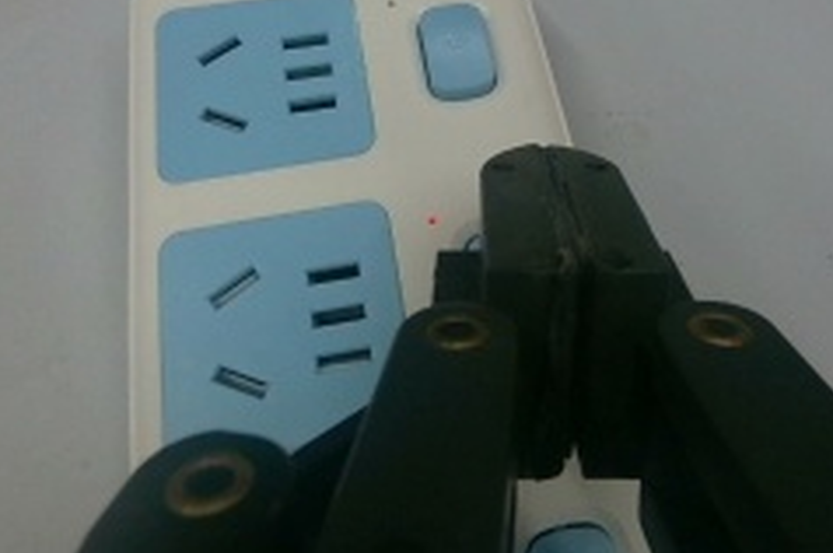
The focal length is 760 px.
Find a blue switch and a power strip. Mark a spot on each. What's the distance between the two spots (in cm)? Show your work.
Blue switch: at (456, 50), depth ≈ 12.7 cm
Power strip: at (260, 99), depth ≈ 12.3 cm
Gap across the image ≈ 3.3 cm
Depth gap = 12.7 − 12.3 = 0.4 cm
Total distance = √(gap across the image² + depth gap²) = √(3.3² + 0.4²) = 3.3 cm
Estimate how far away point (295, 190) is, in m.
0.116
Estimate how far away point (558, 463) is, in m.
0.080
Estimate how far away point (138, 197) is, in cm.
11.5
